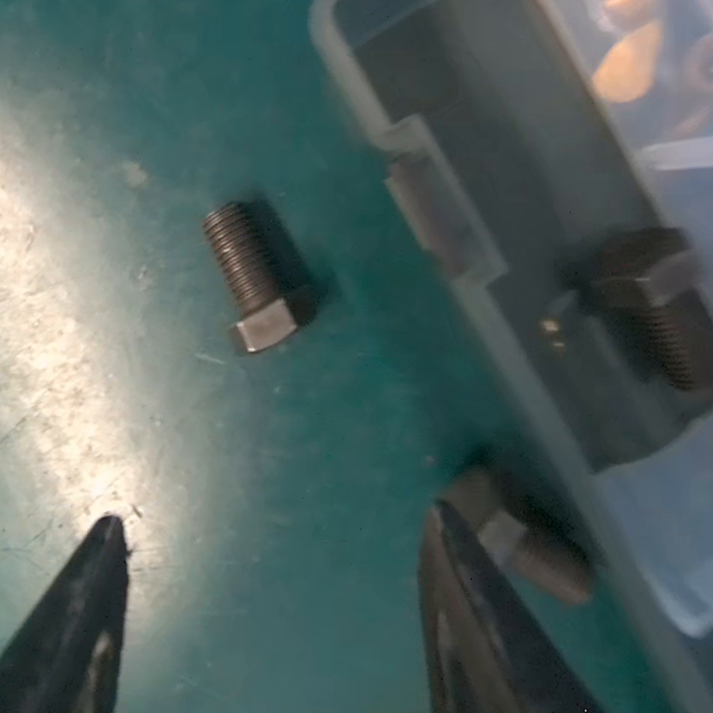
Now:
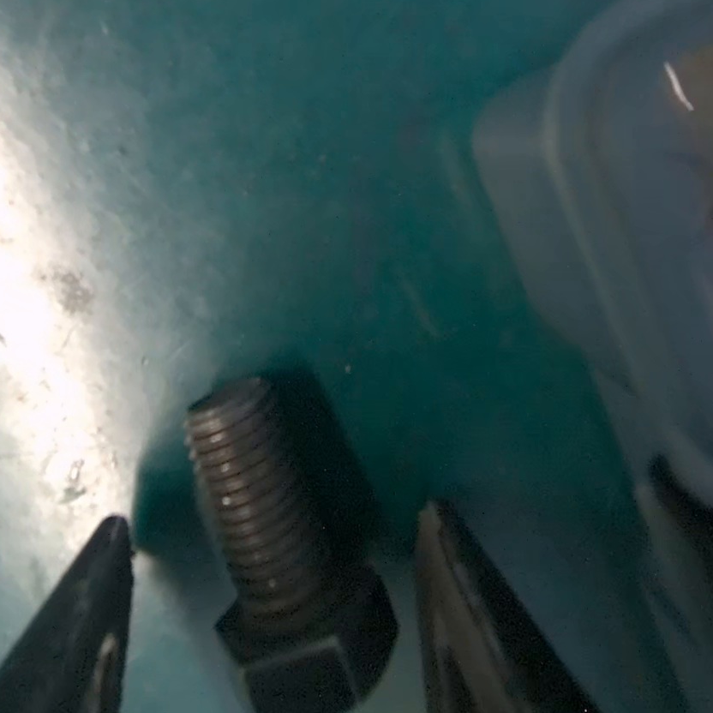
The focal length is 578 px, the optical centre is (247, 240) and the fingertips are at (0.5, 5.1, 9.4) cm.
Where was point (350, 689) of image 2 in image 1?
[293, 321]
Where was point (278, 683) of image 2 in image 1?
[257, 327]
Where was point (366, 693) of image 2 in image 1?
[300, 325]
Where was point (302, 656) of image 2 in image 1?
[266, 312]
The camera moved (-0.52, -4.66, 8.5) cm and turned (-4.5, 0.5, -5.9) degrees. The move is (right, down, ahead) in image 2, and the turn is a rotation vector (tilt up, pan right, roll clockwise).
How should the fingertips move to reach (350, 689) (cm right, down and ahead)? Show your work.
In image 1: (293, 321)
Lens distortion: small
Corrected for the turn = (293, 321) rotated by (4.5, -0.5, 5.9) degrees = (281, 279)
Disparity in y = 279 - 689 = -410 px
Pixels from centre = 279 - 240 = 39 px
Depth = (focal length * move down - pixels from centre * move ahead) / disparity = (578 * (-4.66) - 39 * 8.5) / (-410) = (-2693.48 - 331.5) / (-410) = -3024.98 / (-410) = 7.4 cm
Right of the camera ≈ 1.3 cm
Down from the camera ≈ 5.4 cm
From the fingertips = (right, down, depth) - fingertips = (1.3, 5.4, 7.4) - (0.5, 5.1, 9.4) = (0.8, 0.3, -2.0) cm
Would closing now pinch that exact spot? yes
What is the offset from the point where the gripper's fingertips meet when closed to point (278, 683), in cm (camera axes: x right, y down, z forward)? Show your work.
In image 1: (257, 327)
Lens distortion: small
Corrected for the turn = (257, 327) rotated by (4.5, -0.5, 5.9) degrees = (245, 281)
Disparity in y = 281 - 683 = -402 px
Pixels from centre = 281 - 240 = 41 px
Depth = (focal length * move down - pixels from centre * move ahead) / disparity = (578 * (-4.66) - 41 * 8.5) / (-402) = (-2693.48 - 348.5) / (-402) = -3041.98 / (-402) = 7.6 cm
Right of the camera ≈ 0.4 cm
Down from the camera ≈ 5.4 cm
From the fingertips = (right, down, depth) - fingertips = (0.4, 5.4, 7.6) - (0.5, 5.1, 9.4) = (-0.1, 0.3, -1.8) cm
Would closing now pinch that exact spot? yes
